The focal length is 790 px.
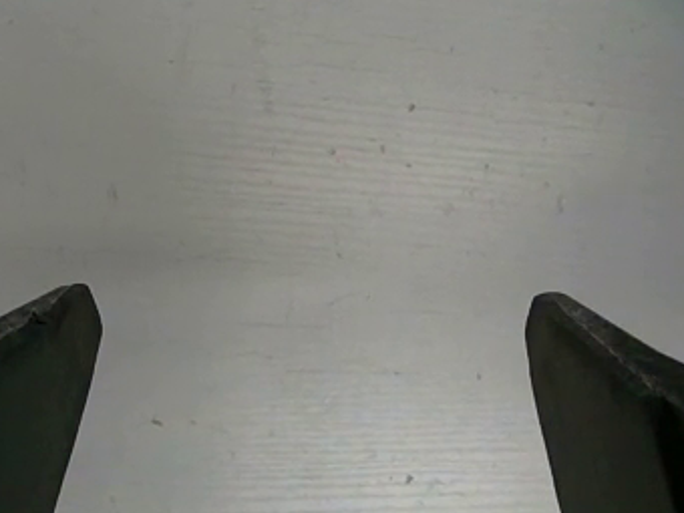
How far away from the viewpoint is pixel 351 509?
29.4cm

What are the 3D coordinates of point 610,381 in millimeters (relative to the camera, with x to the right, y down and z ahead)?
(35, 16, 105)

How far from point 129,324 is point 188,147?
6.6 cm

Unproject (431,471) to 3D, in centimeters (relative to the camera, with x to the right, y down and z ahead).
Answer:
(3.3, 8.0, 29.8)

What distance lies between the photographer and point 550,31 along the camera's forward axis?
0.990ft

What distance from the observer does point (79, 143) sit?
0.274 metres

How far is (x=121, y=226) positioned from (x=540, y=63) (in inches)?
6.63

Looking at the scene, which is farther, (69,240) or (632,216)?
(632,216)

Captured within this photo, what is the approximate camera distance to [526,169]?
302mm

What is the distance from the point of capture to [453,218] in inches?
11.70

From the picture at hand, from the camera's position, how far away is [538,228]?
30.3 cm

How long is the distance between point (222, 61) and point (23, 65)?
69 mm

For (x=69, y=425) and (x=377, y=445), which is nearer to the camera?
(x=69, y=425)

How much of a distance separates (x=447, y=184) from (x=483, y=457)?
10.4 cm

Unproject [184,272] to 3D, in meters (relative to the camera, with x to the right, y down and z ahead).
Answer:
(-0.056, 0.005, 0.281)

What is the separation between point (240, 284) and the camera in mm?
285

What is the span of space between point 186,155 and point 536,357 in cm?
17.0

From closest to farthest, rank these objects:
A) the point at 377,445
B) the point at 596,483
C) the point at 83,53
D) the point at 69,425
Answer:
the point at 596,483
the point at 69,425
the point at 83,53
the point at 377,445

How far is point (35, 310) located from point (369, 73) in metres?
0.189

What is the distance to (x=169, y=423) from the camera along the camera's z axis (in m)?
0.282

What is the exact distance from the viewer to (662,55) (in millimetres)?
310

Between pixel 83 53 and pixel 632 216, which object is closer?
pixel 83 53

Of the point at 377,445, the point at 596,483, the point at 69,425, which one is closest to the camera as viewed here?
the point at 596,483
